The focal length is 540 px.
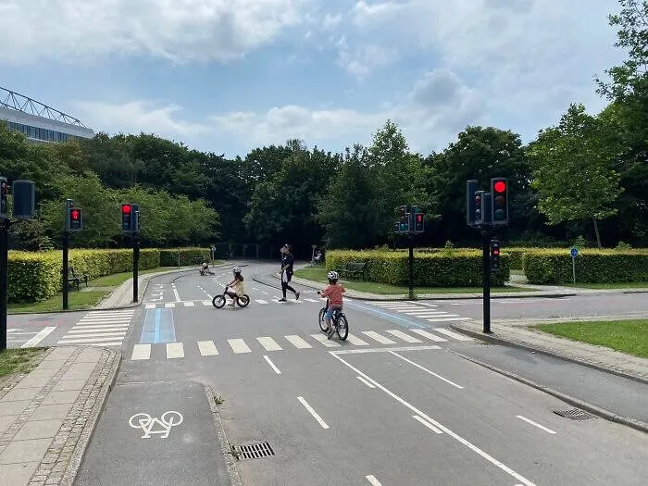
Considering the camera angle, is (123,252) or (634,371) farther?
(123,252)

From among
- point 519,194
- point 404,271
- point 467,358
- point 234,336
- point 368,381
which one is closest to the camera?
point 368,381

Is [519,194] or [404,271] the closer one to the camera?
[404,271]

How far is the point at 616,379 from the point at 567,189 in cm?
3844

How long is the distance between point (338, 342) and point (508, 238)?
180 ft

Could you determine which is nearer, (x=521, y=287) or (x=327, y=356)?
(x=327, y=356)

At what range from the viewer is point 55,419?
7059mm

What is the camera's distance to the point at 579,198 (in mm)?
44219

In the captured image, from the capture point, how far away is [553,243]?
55.6m

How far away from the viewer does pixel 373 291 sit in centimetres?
2606

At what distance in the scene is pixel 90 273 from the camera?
35.0 meters

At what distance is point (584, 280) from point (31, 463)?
3172 centimetres

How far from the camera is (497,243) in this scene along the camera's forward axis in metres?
24.3

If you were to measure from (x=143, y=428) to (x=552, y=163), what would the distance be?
44.9m

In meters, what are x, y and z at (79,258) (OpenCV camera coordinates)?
(-14.51, 0.93, 31.72)

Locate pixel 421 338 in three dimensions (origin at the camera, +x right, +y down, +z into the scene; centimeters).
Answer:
(254, 248, 1391)

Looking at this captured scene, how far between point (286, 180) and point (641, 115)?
59974 mm

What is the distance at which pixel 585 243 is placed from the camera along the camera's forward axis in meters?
47.9

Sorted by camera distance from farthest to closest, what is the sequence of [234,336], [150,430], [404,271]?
[404,271] → [234,336] → [150,430]

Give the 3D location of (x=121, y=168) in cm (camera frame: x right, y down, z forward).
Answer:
(-2793, -1023, 7394)

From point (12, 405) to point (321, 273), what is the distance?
34.1 m

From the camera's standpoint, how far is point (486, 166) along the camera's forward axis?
6538 cm

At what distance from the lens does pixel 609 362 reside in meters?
10.6
